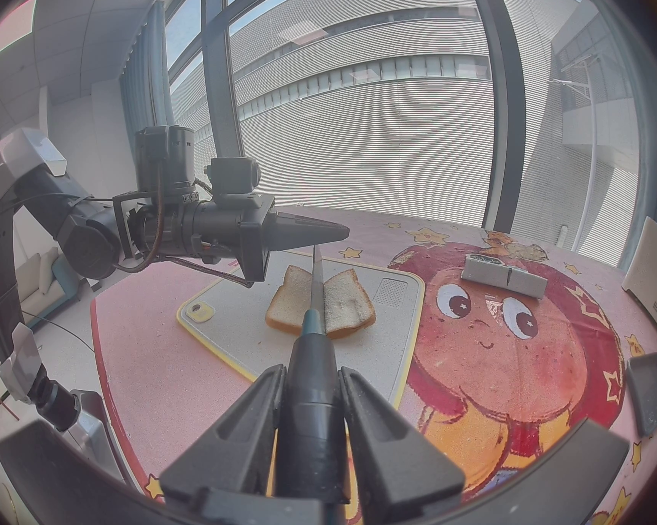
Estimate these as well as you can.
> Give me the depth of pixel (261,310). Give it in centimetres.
20.2
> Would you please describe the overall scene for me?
A robot gripper is working at a table with a colourful cartoon-patterned covering, and another robot arm reaches in from the left. Food preparation appears to be under way in the middle of the table. Large windows behind it look out on a pale building with horizontal lines.
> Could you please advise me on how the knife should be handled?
Keep a firm grip on the handle and keep the blade away from people and the other robot arm.
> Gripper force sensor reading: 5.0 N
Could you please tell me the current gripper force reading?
5.0 N
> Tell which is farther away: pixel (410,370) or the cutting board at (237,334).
cutting board at (237,334)
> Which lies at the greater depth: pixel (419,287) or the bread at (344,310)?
pixel (419,287)
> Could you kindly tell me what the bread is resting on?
On the cutting board.
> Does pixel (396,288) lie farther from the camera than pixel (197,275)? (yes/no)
No.
